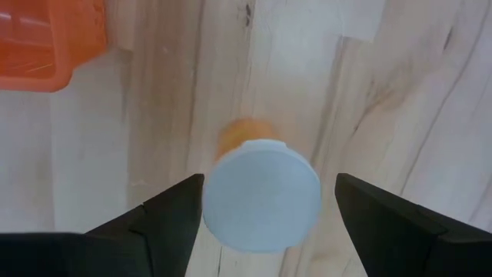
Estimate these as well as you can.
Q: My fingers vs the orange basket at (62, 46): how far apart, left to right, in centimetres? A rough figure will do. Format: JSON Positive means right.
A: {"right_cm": -7}
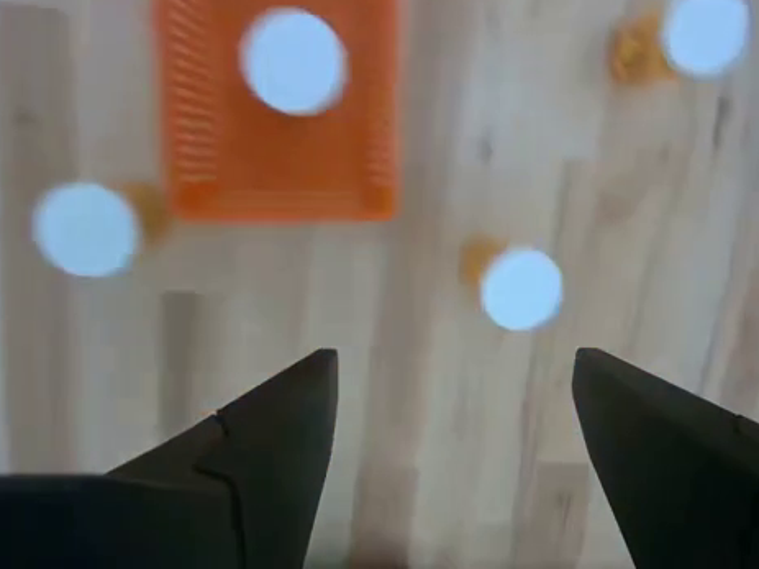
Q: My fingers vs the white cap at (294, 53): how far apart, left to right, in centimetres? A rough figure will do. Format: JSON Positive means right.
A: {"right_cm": -6}
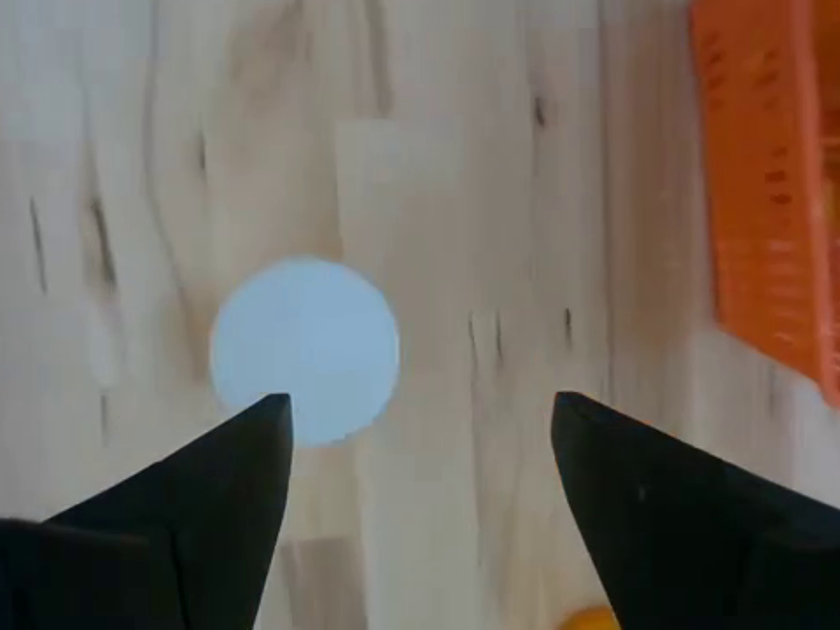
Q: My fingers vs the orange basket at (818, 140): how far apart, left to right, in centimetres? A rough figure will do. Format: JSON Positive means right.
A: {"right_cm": 11}
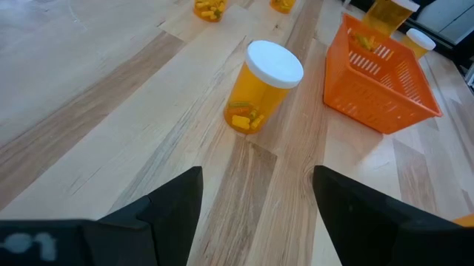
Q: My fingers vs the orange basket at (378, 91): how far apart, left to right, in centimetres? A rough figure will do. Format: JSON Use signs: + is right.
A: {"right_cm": 13}
